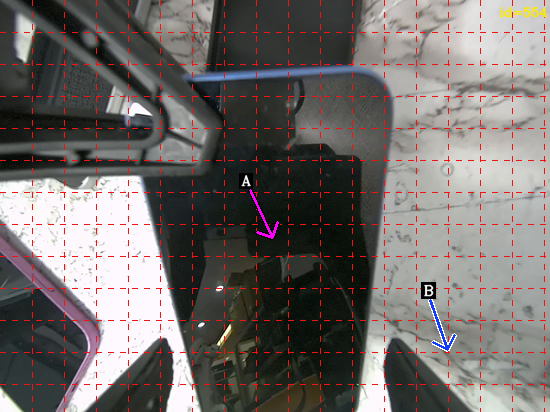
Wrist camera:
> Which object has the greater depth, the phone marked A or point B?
From the camera's viewpoint, the farther of the phone marked A and point B is point B.
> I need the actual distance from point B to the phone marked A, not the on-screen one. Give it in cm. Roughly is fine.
The estimated distance from the phone marked A to point B is 10 centimetres.
